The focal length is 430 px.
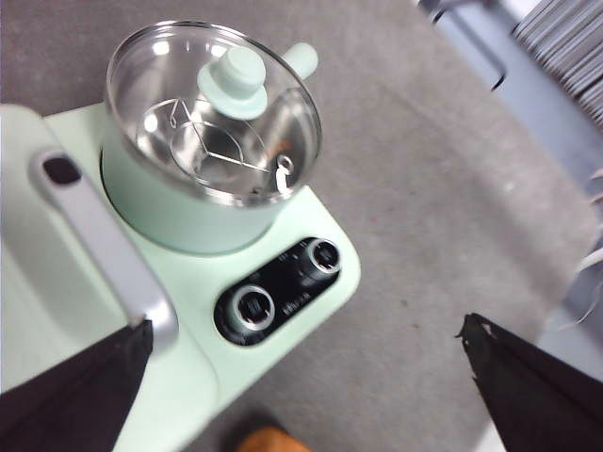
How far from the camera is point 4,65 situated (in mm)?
403

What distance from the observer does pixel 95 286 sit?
0.268 metres

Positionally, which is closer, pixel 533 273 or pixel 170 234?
pixel 170 234

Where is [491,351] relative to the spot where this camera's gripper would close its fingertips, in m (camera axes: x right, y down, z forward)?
(0.043, 0.001, -0.019)

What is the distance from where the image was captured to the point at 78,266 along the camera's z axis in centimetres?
26.9

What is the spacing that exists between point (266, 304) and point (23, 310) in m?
0.156

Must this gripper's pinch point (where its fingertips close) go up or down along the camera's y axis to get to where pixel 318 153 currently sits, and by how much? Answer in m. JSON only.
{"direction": "up", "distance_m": 0.085}

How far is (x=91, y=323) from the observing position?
258 mm

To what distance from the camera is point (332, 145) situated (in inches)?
21.78

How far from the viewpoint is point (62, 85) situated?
421 millimetres

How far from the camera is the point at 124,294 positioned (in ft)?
0.789

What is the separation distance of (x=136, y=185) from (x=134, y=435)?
15.4 cm

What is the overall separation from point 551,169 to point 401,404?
56.8 centimetres

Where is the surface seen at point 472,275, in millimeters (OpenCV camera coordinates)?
(213, 64, 557)

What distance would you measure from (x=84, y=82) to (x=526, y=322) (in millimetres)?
590

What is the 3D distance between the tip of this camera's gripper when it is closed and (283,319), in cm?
23.0

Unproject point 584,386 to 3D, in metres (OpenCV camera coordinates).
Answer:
(0.052, 0.030, 0.081)

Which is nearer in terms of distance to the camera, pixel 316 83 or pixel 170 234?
pixel 170 234

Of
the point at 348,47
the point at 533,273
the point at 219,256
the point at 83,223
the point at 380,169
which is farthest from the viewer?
the point at 348,47

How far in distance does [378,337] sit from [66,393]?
1.291 feet

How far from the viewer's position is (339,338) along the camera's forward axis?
0.431 m

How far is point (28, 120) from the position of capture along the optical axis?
0.981 ft

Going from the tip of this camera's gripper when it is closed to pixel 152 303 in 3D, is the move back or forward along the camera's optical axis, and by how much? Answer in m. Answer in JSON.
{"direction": "forward", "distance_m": 0.120}

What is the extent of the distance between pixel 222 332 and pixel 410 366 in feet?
0.741

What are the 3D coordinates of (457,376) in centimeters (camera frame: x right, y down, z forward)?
(16.4, 16.5, 47.3)

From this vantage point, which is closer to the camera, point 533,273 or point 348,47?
point 533,273

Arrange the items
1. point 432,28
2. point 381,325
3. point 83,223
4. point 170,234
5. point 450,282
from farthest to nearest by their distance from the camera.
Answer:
point 432,28 > point 450,282 > point 381,325 > point 170,234 > point 83,223
